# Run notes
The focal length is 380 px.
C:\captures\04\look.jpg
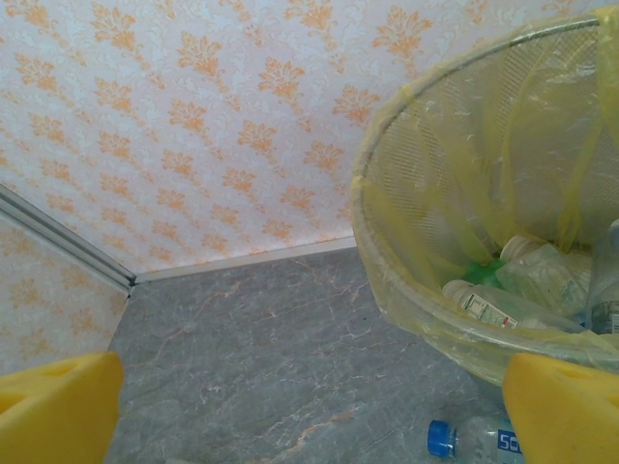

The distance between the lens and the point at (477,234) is 42.9 cm.
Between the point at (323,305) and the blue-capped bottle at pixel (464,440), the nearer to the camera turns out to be the blue-capped bottle at pixel (464,440).
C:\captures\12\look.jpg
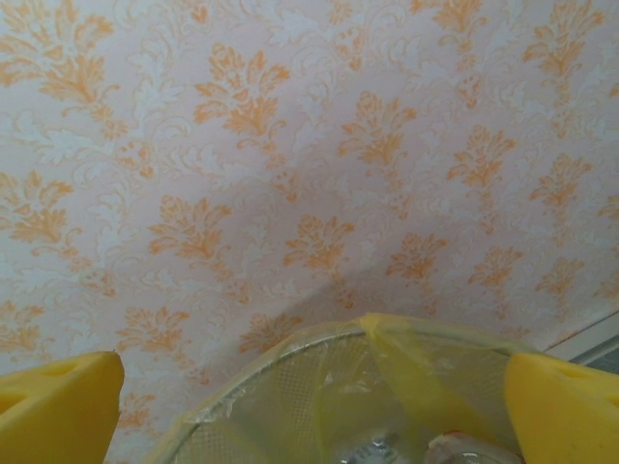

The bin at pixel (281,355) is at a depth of 22.5 cm.
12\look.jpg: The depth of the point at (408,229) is 30.7 cm.
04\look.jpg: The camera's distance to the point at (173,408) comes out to 57.9 cm.
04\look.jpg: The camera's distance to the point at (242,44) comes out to 41.2 cm.
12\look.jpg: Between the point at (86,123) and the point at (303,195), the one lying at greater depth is the point at (303,195).
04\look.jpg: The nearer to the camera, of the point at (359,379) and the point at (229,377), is the point at (359,379).
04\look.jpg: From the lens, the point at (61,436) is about 7.2 cm away.
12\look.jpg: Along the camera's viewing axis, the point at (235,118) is 22.6 cm out.
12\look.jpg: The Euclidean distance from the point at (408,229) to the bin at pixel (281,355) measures 14.8 cm.
